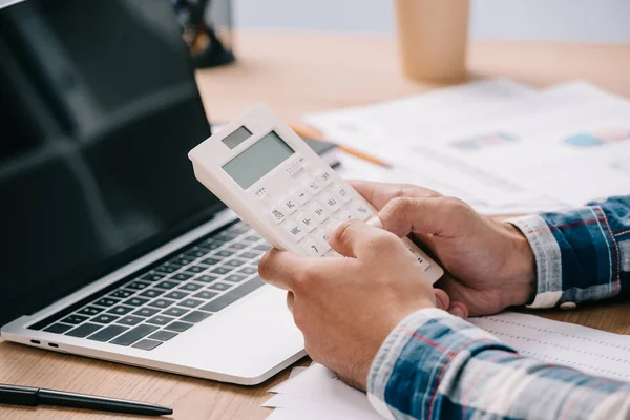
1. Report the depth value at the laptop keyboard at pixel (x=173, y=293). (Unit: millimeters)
957 millimeters
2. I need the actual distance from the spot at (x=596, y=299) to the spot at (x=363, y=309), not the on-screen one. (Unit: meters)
0.210 meters
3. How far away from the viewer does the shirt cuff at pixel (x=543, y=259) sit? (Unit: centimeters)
94.2 centimeters
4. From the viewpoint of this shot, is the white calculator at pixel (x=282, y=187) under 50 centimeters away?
nope
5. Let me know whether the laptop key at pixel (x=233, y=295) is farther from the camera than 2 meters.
nope
